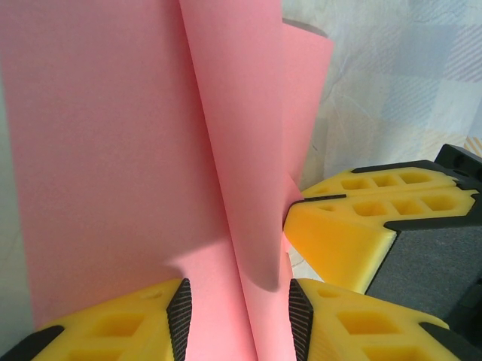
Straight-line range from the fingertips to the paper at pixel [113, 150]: 6 cm.
